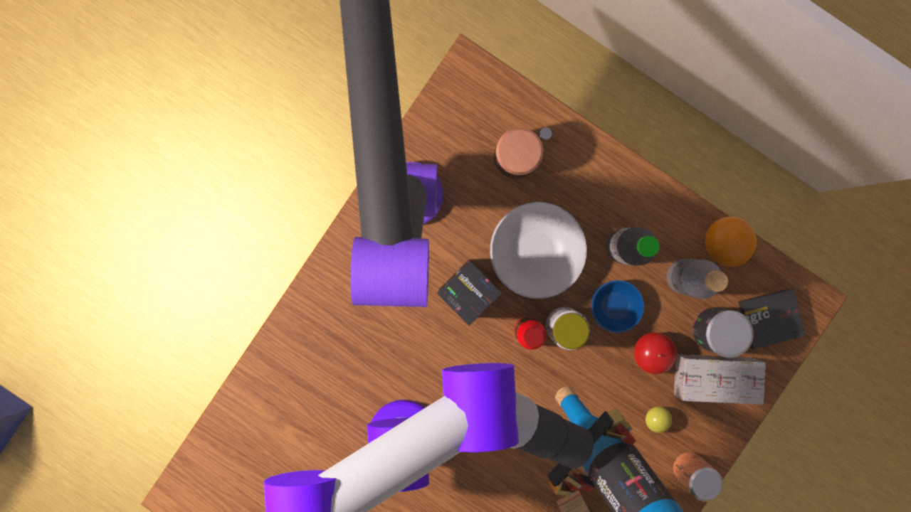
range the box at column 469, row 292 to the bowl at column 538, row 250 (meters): 0.23
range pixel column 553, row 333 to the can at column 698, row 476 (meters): 0.31
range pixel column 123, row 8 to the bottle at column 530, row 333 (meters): 1.31
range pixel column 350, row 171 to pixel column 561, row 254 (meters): 0.76
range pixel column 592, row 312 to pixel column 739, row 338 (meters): 0.24
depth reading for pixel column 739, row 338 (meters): 1.72
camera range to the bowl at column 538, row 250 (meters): 1.82
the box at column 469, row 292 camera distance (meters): 1.63
